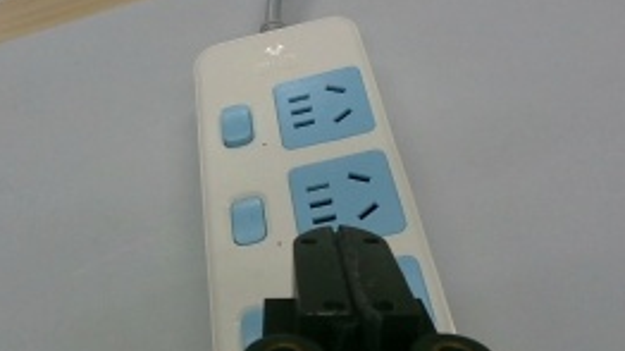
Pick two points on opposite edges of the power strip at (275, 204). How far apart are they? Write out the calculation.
Actual size ≈ 6.9 cm
Opposite edges: (206, 225), (402, 167)
Size in pixels = √((402 − 206)² + (225 − 167)²) = 204 px
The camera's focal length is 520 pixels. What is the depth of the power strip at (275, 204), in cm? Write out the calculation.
Depth = focal length × actual size ÷ size in pixels = 520 × 6.9 ÷ 204 = 17.6 cm
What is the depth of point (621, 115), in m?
0.20
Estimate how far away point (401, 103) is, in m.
0.23
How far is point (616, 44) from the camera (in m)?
0.22
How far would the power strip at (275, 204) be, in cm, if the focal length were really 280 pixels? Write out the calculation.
Depth = focal length × actual size ÷ size in pixels = 280 × 6.9 ÷ 204 = 9.5 cm
